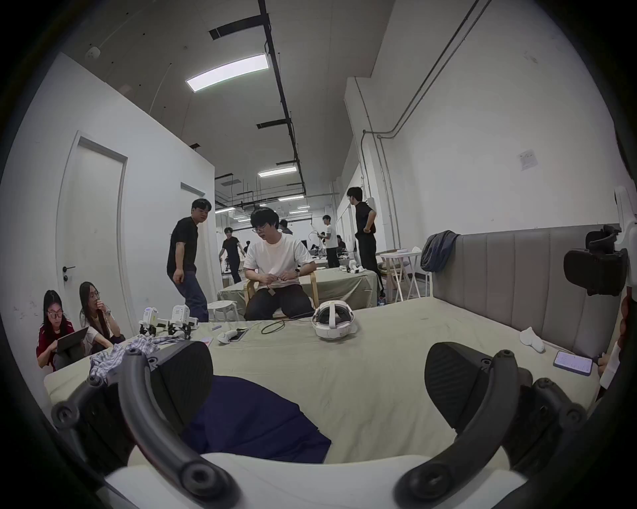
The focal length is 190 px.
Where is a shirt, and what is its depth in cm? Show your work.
Position in the image: (273, 258)
Edge pixels: (244, 263), (306, 248)
Size in the image = √((306 - 244)² + (263 - 248)²) = 64 px
Actual size ≈ 55.1 cm
Depth = focal length · actual size / size in the image = 190 · 55.1 / 64 = 163.6 cm
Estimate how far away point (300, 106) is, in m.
4.49
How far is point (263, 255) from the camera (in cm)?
152.2
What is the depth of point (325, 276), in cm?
241.1
